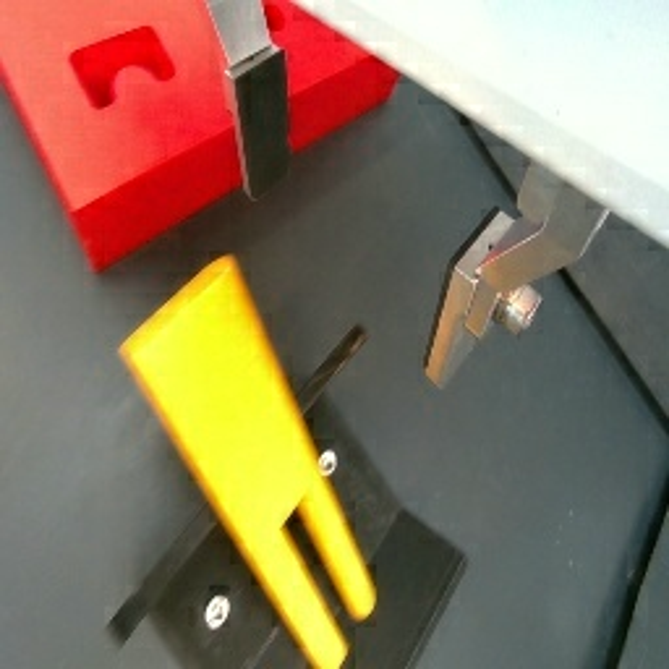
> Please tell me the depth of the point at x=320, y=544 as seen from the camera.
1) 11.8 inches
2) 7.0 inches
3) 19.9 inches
2) 7.0 inches
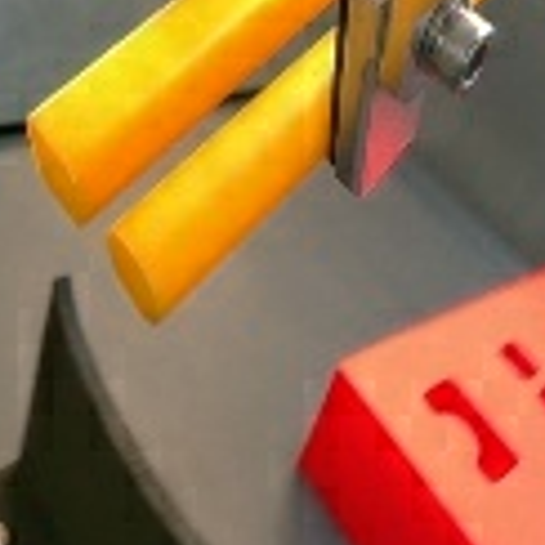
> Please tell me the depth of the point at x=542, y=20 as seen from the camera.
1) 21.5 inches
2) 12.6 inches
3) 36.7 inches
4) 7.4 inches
1) 21.5 inches
